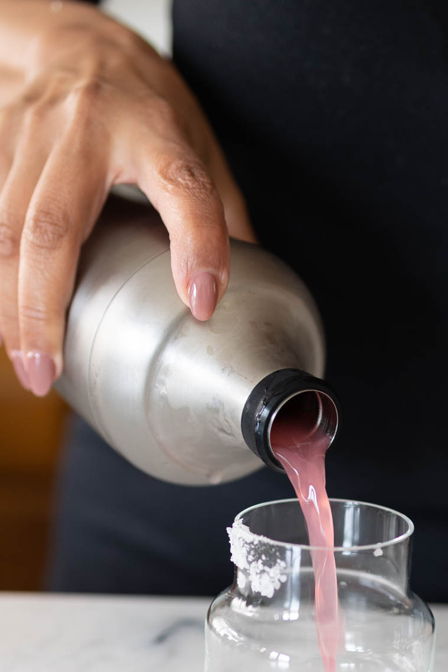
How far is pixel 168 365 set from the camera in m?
0.58

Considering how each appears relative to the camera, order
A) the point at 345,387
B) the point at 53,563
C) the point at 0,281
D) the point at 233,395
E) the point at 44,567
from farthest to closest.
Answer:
the point at 44,567 > the point at 53,563 > the point at 345,387 > the point at 0,281 > the point at 233,395

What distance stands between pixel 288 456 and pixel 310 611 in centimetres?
9

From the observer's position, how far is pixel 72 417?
44.9 inches

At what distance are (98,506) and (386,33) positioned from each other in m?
0.47

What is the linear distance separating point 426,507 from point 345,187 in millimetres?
270

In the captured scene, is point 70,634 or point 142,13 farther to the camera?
point 142,13

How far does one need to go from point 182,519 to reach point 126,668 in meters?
0.23

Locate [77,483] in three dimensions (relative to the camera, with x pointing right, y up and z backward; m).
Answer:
(-0.14, -0.14, -0.95)

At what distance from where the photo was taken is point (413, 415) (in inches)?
32.7

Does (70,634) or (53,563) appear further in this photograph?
(53,563)

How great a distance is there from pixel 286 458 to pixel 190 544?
35 cm

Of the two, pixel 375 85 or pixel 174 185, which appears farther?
pixel 375 85

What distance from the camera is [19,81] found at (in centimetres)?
84

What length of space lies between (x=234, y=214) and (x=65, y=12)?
228mm

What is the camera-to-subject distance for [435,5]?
0.76 m

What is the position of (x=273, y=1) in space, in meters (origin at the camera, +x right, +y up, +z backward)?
(0.04, 0.25, -0.78)

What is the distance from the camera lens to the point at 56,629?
71 centimetres

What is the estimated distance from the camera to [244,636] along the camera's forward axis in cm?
57

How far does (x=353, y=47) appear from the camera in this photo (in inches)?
30.4

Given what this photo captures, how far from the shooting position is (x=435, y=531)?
0.84 m

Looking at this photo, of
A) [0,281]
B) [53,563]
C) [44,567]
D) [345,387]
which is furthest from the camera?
[44,567]

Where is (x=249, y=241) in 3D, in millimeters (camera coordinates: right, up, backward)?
(17, 63, -697)
